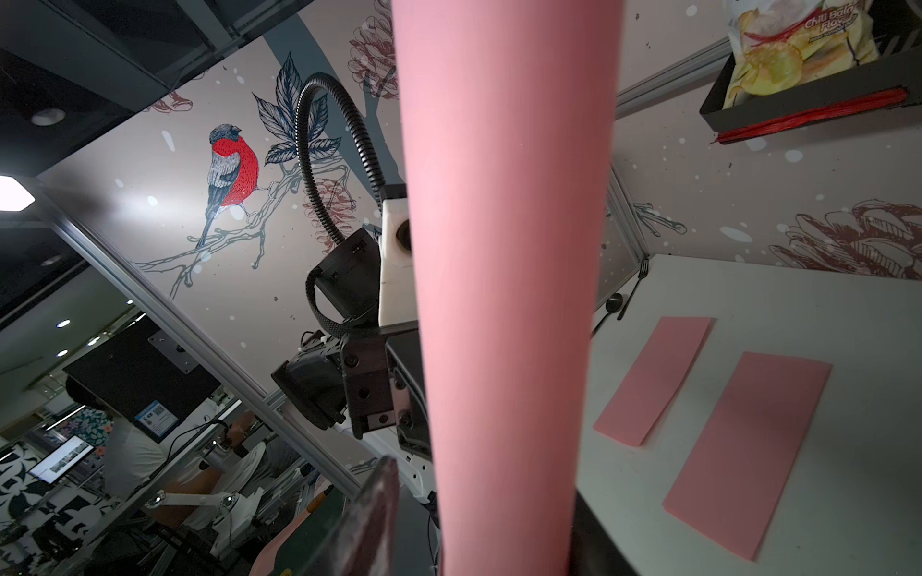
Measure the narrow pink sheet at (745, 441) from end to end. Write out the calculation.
Actual size ≈ 29.6 cm
Endpoints: (706, 535), (781, 356)
Size in the image = √((781 − 706)² + (535 − 356)²) = 194 px
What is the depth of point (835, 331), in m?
0.503
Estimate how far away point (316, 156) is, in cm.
72.8
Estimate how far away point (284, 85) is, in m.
0.688
